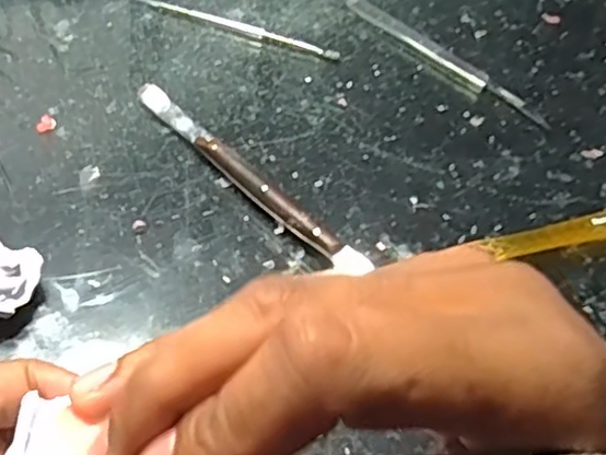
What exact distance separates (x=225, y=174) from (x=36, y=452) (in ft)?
0.604

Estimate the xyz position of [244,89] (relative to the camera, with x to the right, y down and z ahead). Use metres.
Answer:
(-0.031, -0.074, 0.364)

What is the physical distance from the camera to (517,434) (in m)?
0.128

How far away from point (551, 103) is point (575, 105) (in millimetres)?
13

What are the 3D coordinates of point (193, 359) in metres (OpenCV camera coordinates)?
(-0.022, 0.027, 0.136)

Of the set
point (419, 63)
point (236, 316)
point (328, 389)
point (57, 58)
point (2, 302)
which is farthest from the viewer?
point (419, 63)

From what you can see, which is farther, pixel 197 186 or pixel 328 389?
pixel 197 186

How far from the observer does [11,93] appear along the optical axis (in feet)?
1.104

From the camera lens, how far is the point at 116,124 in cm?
33.4

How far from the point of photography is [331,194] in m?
0.326

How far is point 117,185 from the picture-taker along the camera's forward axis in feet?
1.013

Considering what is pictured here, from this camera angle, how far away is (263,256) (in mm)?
297

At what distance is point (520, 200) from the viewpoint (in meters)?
0.342

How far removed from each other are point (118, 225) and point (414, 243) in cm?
13.1

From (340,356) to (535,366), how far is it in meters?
0.035

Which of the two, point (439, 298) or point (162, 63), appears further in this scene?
point (162, 63)

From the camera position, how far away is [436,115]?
37.3 centimetres

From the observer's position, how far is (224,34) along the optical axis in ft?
1.285

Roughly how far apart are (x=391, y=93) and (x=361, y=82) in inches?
0.67

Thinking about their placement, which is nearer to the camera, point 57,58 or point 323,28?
point 57,58

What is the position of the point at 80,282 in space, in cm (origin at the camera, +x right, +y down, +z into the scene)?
(-9.1, 2.3, 27.3)

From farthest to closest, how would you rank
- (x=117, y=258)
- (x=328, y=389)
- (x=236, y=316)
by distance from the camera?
1. (x=117, y=258)
2. (x=236, y=316)
3. (x=328, y=389)

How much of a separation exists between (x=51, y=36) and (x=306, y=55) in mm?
143
